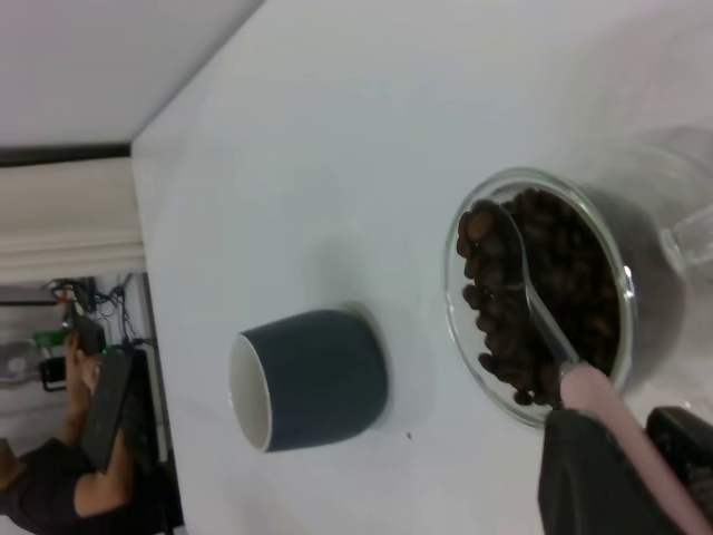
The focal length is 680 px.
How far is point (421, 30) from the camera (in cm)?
37.5
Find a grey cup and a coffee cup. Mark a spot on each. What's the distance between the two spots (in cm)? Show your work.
Grey cup: at (312, 379), depth ≈ 42.8 cm
Coffee cup: at (557, 295), depth ≈ 22.9 cm
Offset in the image plane ≈ 11.1 cm
Depth offset = 42.8 - 22.9 = 19.9 cm
Distance = √(offset in the image plane² + depth offset²) = √(11.1² + 19.9²) = 22.8 cm
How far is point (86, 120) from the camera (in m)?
0.867
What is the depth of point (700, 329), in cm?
25.9
